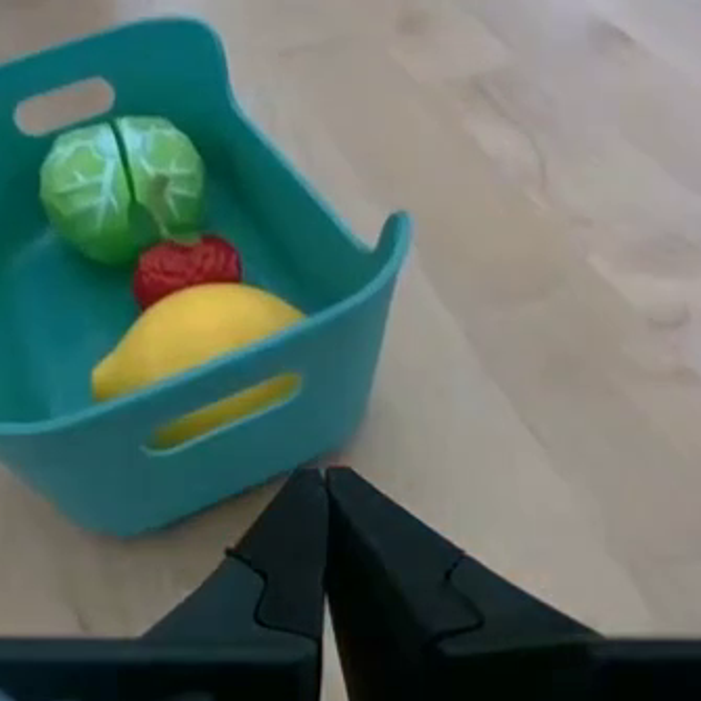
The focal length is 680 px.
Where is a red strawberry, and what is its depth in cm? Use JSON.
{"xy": [178, 264], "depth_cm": 19.5}
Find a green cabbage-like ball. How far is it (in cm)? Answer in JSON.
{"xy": [122, 168], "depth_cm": 20.8}
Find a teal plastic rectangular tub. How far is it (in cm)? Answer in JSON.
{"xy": [21, 312], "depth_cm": 22.4}
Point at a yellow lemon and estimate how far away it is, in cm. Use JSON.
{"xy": [206, 321], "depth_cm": 15.8}
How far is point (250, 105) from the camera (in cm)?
29.6
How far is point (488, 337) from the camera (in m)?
0.194
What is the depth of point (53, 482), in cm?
13.8
